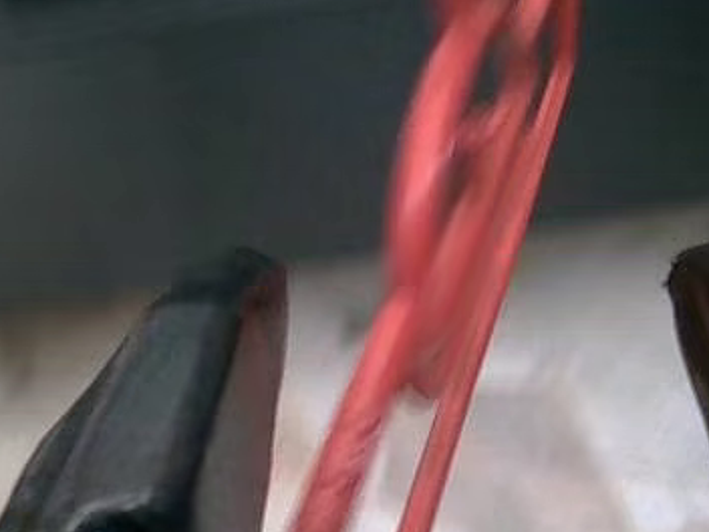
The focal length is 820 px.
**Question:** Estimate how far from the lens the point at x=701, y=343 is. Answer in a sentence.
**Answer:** Relative to the camera, the point at x=701, y=343 sits at a depth of 8.7cm.

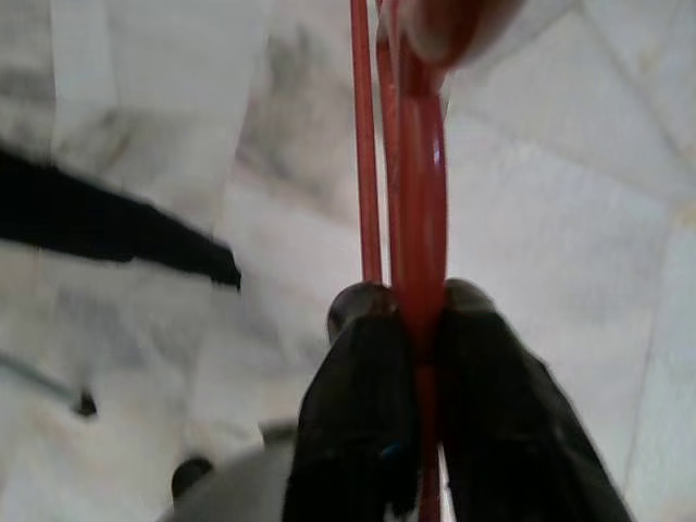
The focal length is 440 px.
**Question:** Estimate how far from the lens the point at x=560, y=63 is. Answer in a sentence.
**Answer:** Relative to the camera, the point at x=560, y=63 sits at a depth of 62.2cm.

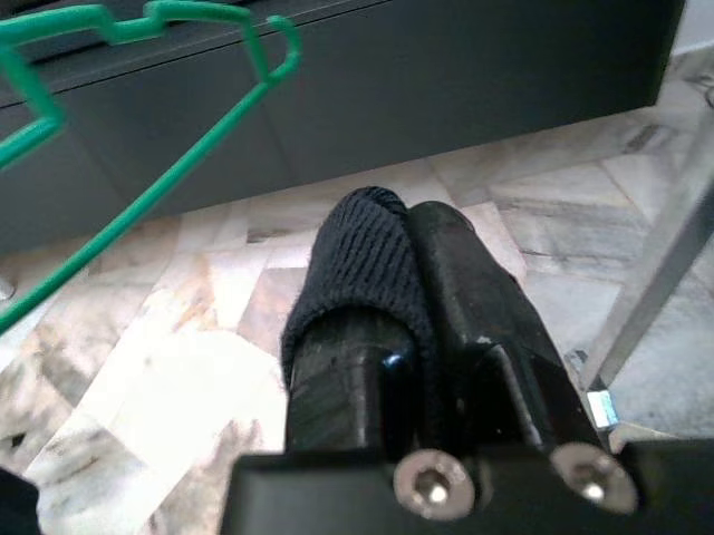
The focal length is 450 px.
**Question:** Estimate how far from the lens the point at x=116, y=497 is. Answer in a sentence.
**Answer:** Relative to the camera, the point at x=116, y=497 sits at a depth of 85.0cm.

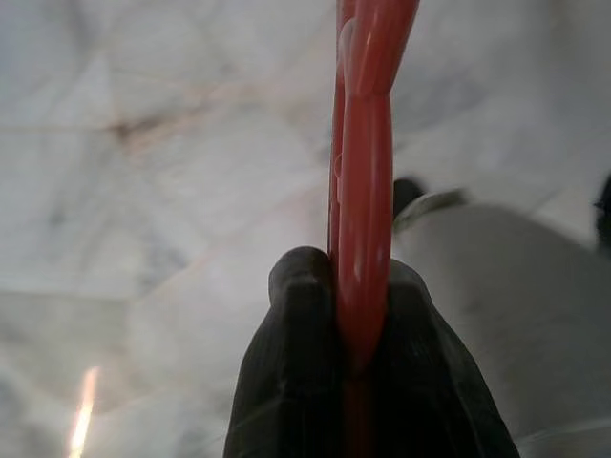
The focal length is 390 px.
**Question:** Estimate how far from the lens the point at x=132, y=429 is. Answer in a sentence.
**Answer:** Relative to the camera, the point at x=132, y=429 sits at a depth of 85.0cm.

